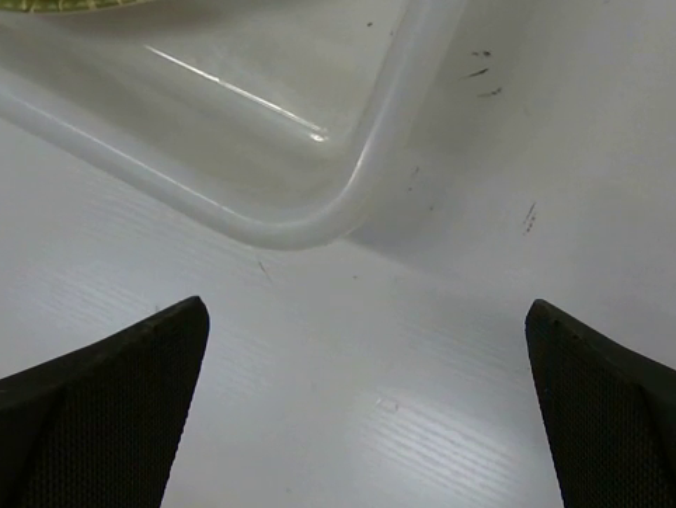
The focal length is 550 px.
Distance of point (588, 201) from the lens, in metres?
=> about 0.302 m
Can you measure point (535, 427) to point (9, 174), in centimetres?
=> about 35.6 cm
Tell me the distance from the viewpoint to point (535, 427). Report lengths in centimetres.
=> about 32.4 cm
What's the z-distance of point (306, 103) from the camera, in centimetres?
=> about 31.9 cm
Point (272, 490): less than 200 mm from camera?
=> no
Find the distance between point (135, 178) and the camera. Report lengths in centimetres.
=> about 21.1 cm
